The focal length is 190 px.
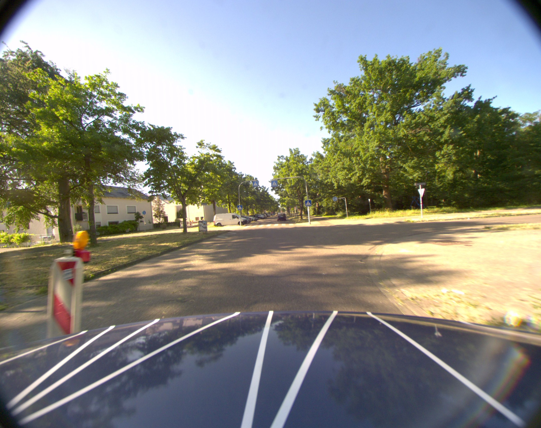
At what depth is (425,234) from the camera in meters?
10.2

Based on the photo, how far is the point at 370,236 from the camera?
10.5 meters

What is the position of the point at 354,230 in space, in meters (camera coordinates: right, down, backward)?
(6.00, 1.02, -13.82)

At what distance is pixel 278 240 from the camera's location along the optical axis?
11187 mm

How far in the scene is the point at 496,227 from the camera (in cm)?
1072

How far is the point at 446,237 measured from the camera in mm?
8826

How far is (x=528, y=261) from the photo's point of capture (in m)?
4.67

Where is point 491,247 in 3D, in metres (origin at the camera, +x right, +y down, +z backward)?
(7.22, 1.02, -6.25)

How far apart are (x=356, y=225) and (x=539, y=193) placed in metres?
21.3

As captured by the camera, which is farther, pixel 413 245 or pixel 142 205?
pixel 142 205

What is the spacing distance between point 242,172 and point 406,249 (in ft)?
97.4

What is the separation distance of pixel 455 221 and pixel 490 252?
13.1 meters

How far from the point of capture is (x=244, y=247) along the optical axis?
31.0 feet

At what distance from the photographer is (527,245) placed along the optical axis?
612 cm

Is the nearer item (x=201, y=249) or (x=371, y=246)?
(x=371, y=246)

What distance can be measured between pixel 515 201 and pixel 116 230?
5606 centimetres

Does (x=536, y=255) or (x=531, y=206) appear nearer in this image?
(x=536, y=255)

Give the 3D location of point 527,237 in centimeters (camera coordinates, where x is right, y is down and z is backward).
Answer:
(965, 82, -716)

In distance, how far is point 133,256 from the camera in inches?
332

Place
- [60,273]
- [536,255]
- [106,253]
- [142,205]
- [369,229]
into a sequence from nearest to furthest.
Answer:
[60,273] < [536,255] < [106,253] < [369,229] < [142,205]

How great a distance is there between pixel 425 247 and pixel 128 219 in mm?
46245

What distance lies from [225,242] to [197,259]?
4487 mm

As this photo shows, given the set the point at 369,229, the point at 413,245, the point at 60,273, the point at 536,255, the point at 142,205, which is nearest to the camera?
the point at 60,273
